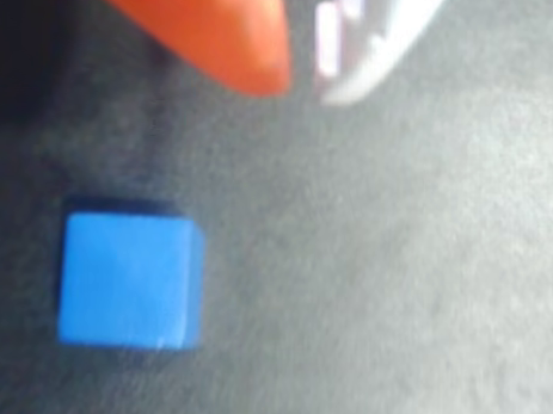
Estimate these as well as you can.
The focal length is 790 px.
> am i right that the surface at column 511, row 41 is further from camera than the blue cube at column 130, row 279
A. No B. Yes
B. Yes
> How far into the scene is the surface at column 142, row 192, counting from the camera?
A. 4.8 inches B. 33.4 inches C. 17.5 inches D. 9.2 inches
D. 9.2 inches
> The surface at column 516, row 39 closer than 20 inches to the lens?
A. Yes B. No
A. Yes
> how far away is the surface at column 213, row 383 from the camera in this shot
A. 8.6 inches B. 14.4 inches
A. 8.6 inches
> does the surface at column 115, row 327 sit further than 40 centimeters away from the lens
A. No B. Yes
A. No
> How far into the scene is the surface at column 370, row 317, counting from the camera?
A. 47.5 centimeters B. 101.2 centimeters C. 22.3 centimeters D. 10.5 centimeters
C. 22.3 centimeters
